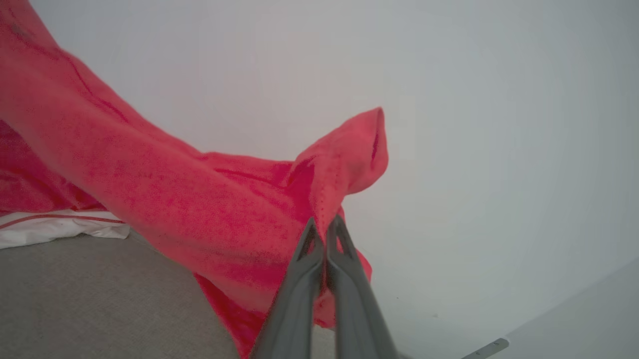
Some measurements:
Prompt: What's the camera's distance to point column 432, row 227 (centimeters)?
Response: 32.4 cm

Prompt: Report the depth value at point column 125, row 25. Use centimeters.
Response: 28.4 cm

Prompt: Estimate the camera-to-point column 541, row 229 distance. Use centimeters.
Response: 29.1 cm

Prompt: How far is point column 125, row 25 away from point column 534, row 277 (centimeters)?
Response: 62.2 cm

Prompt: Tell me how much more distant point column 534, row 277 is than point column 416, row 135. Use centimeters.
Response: 4.5 cm

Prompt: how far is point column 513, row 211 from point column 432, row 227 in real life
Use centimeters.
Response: 9.4 cm

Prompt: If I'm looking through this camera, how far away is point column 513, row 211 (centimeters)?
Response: 28.8 cm

